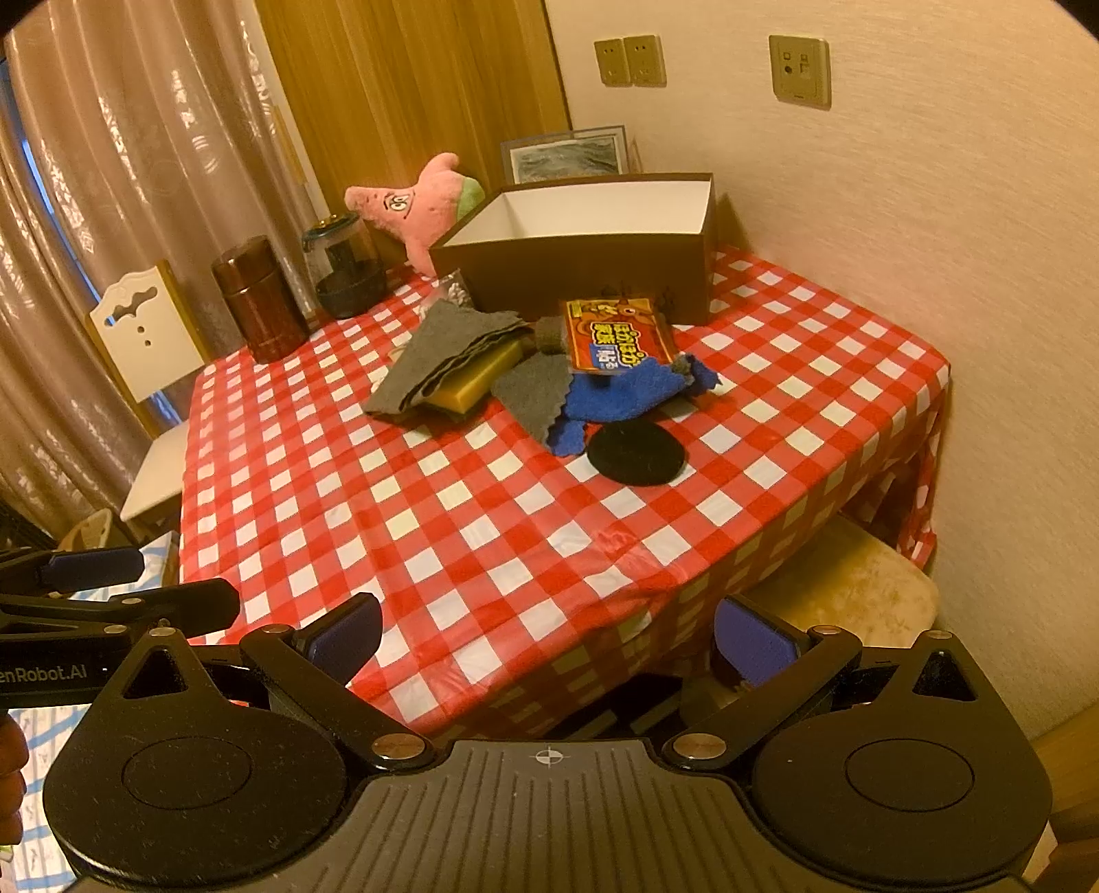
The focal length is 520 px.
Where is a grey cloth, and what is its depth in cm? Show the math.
Location: (532, 392)
Endpoints: (514, 417), (570, 367)
Span in pixels = √((570 − 514)² + (417 − 367)²) = 75 px
True span ≈ 7.5 cm
Depth = focal length × true span / span in pixels = 520 × 7.5 / 75 = 52.0 cm
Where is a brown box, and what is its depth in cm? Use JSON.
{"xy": [540, 246], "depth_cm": 54.1}
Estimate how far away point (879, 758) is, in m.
0.047
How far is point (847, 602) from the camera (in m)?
0.499
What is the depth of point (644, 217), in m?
0.696
